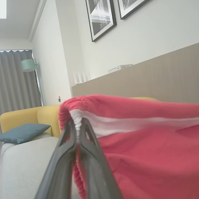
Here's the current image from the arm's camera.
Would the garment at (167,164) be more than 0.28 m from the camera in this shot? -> no
